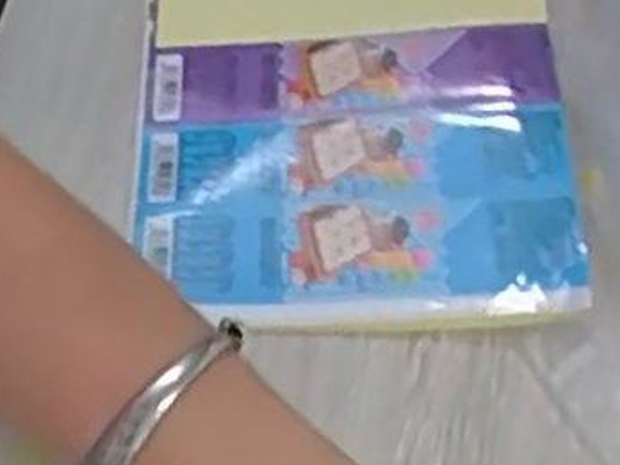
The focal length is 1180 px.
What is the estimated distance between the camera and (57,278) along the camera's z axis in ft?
1.075

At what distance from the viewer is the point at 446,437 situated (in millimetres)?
434

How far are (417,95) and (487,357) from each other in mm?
116

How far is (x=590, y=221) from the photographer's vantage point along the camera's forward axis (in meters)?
0.463

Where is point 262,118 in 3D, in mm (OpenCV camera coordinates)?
(-20, -48, 494)

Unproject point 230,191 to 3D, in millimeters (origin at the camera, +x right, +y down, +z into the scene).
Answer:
(-32, -17, 471)

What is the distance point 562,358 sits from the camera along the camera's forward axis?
0.439 meters

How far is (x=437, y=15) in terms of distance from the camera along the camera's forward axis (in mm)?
518

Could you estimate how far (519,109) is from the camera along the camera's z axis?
48.4 centimetres

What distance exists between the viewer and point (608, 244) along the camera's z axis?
0.459 metres

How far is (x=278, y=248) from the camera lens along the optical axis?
0.458 m

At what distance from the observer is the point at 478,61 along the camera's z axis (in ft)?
1.638

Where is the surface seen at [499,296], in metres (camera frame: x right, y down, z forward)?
(0.071, 0.024, 0.450)

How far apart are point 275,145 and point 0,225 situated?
0.567 feet
